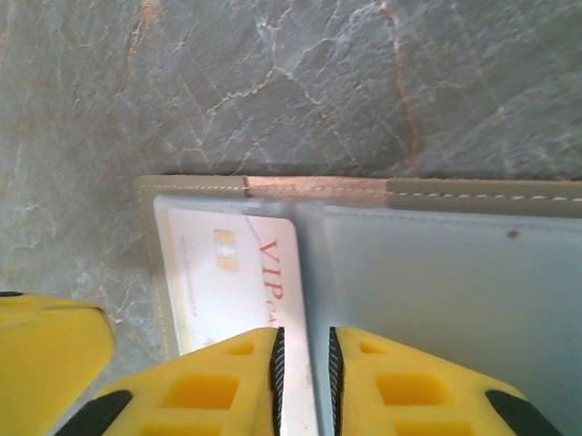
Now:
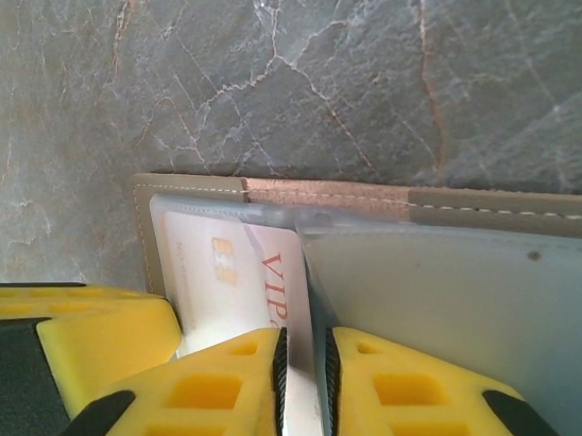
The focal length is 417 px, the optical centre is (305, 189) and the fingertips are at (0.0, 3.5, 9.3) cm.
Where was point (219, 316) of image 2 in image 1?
[220, 301]
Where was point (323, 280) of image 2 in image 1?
[316, 262]
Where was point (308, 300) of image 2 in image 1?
[301, 281]
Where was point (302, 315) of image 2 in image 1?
[296, 294]
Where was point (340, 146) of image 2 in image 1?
[329, 144]
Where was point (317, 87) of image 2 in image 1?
[310, 94]
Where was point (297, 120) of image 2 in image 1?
[293, 122]
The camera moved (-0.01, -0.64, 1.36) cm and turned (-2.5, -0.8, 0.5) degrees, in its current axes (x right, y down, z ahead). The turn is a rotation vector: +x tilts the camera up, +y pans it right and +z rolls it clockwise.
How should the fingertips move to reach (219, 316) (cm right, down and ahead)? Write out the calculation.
In image 1: (220, 301)
Lens distortion: small
Without the rotation = (220, 301) rotated by (2.5, 0.8, -0.5) degrees = (228, 282)
Parallax in y = 282 - 316 = -34 px
Pixels from centre = 282 - 189 = 93 px
Depth = (focal length * move down - pixels from centre * move ahead) / parallax = (417 * (-0.64) - 93 * 1.36) / (-34) = (-266.88 - 126.48) / (-34) = -393.36 / (-34) = 11.6 cm
Right of the camera = (x - centre x) * depth / focal length = (219 - 305) * 11.6 / 417 = -2.4 cm
Down from the camera = (y - centre y) * depth / focal length = (316 - 189) * 11.6 / 417 = 3.5 cm
From the fingertips = (right, down, depth) - fingertips = (-2.4, 3.5, 11.6) - (0.0, 3.5, 9.3) = (-2.4, 0.0, 2.3) cm
Is that point where the fingertips would close? no
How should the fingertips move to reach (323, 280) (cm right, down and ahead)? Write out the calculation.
In image 1: (316, 262)
Lens distortion: small
Without the rotation = (316, 262) rotated by (2.5, 0.8, -0.5) degrees = (322, 243)
Parallax in y = 243 - 280 = -37 px
Pixels from centre = 243 - 189 = 54 px
Depth = (focal length * move down - pixels from centre * move ahead) / parallax = (417 * (-0.64) - 54 * 1.36) / (-37) = (-266.88 - 73.44) / (-37) = -340.32 / (-37) = 9.2 cm
Right of the camera = (x - centre x) * depth / focal length = (323 - 305) * 9.2 / 417 = 0.4 cm
Down from the camera = (y - centre y) * depth / focal length = (280 - 189) * 9.2 / 417 = 2.0 cm
From the fingertips = (right, down, depth) - fingertips = (0.4, 2.0, 9.2) - (0.0, 3.5, 9.3) = (0.4, -1.5, -0.1) cm
Is that point where the fingertips would close? maybe
